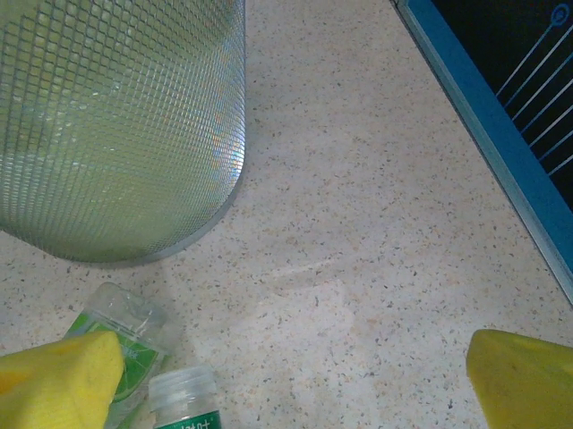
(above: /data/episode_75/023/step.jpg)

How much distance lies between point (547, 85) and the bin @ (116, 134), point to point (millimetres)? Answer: approximately 384 mm
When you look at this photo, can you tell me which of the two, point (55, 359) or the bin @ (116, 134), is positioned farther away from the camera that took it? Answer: the bin @ (116, 134)
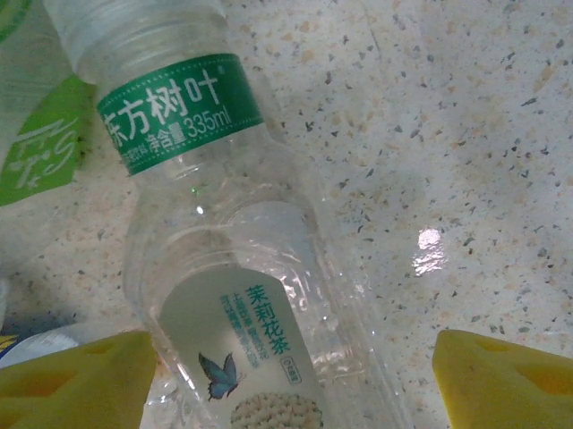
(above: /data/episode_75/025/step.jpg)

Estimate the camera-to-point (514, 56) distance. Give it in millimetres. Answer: approximately 110 mm
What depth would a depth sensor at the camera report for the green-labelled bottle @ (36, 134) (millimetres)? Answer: approximately 101 mm
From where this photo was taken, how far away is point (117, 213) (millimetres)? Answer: approximately 138 mm
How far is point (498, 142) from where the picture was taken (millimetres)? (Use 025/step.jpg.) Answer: approximately 118 mm
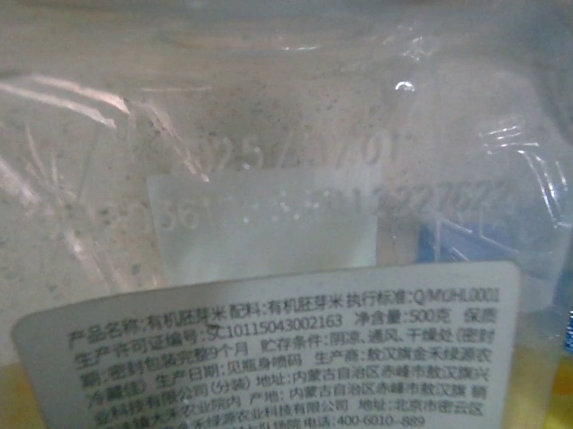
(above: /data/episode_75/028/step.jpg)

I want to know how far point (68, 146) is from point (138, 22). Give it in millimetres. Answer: approximately 51 mm
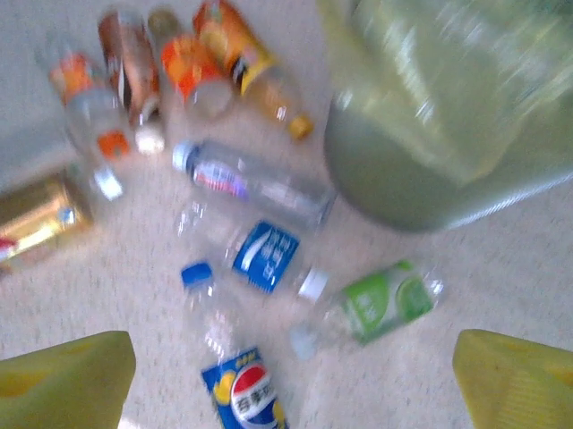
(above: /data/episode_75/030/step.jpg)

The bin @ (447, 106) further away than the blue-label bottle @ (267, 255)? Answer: no
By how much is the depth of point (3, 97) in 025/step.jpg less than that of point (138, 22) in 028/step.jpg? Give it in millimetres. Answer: 36 mm
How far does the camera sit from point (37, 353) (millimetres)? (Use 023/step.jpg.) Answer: approximately 76 mm
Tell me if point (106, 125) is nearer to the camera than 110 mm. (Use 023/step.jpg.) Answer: no
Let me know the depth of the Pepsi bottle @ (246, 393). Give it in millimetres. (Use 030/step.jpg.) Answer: approximately 295 mm
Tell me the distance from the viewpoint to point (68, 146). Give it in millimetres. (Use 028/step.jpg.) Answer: approximately 127 mm
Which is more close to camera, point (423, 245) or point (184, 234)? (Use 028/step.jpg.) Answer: point (184, 234)
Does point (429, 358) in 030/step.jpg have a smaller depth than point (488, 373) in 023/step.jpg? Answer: no
